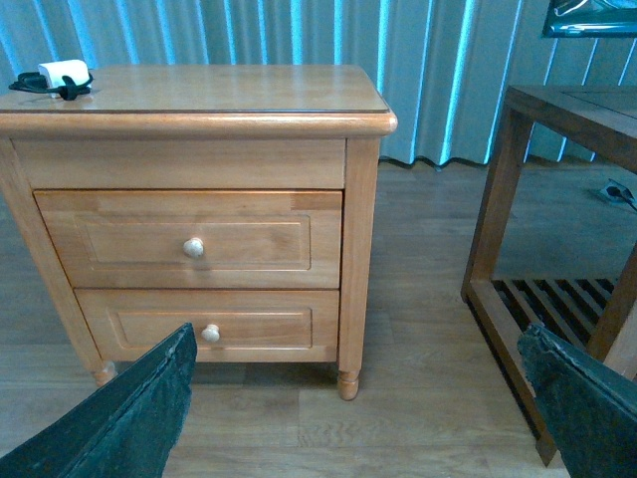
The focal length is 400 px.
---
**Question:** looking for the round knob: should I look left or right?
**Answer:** Left.

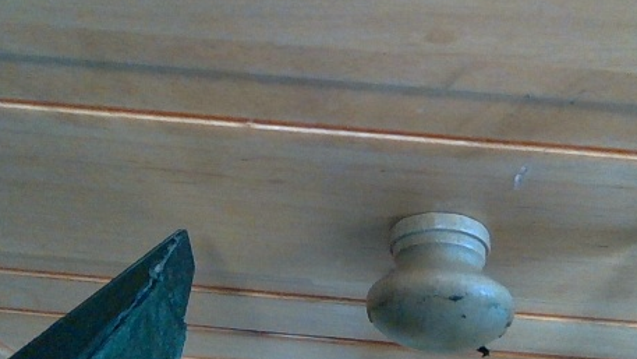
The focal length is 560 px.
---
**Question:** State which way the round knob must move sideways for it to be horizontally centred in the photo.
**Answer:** Left.

